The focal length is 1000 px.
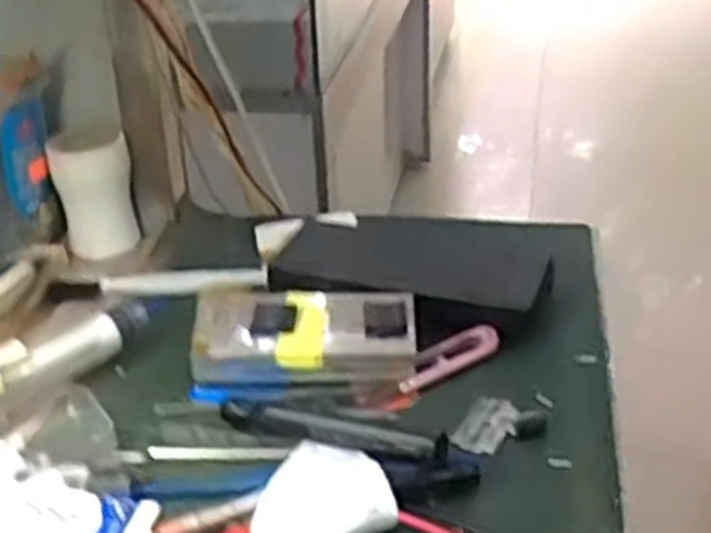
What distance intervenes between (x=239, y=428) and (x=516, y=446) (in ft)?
0.465

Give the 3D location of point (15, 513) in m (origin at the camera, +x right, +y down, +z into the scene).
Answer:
(-0.156, 0.113, 0.454)

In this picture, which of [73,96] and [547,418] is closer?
[547,418]

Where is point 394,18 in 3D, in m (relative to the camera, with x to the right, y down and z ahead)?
(0.086, -0.548, 2.211)

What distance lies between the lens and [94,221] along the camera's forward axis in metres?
0.682

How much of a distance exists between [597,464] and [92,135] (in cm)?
41.5

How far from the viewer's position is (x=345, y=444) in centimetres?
49.5

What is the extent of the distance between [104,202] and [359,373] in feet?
0.769

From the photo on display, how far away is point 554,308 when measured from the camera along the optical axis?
0.597 metres

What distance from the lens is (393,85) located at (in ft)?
7.966

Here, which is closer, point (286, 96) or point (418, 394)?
point (418, 394)

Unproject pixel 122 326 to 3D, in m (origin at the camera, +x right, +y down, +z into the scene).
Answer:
(-0.134, 0.035, 0.573)

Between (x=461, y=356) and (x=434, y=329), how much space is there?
0.112 ft

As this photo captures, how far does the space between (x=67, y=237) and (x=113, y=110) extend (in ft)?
0.312

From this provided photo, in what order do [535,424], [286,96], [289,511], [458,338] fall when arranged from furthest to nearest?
[286,96], [458,338], [535,424], [289,511]

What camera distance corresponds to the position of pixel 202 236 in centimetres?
72.1

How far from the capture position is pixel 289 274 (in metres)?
0.619

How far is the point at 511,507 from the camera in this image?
46.8 centimetres

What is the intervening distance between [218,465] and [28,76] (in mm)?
291

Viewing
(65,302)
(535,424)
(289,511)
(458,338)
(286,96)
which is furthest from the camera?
(286,96)

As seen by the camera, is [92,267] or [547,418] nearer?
[547,418]

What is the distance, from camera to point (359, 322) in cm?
57.1

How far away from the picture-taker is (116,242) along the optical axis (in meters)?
0.695
